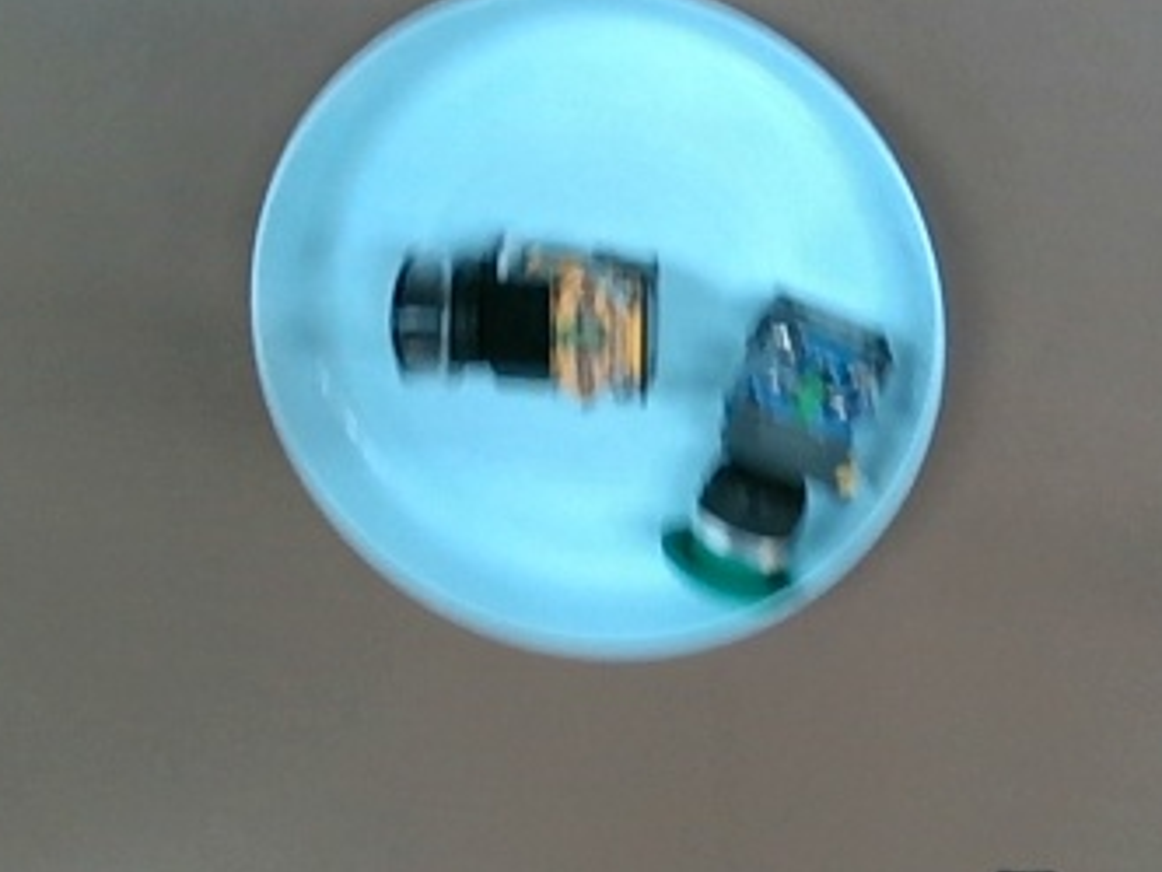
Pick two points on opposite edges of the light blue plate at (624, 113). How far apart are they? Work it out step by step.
True size ≈ 18.4 cm
Edge pixels: (253, 316), (943, 316)
Apparent size = 943 - 253 = 690 px
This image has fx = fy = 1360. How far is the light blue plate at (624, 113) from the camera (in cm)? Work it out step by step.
Distance from the camera = focal length · true size / apparent size = 1360 · 18.4 / 690 = 36.3 cm
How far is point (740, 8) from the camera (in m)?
0.344
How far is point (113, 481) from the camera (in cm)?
40.9
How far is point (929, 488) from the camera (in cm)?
38.1
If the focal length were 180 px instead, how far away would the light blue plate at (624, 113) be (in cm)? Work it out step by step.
Distance from the camera = focal length · true size / apparent size = 180 · 18.4 / 690 = 4.8 cm
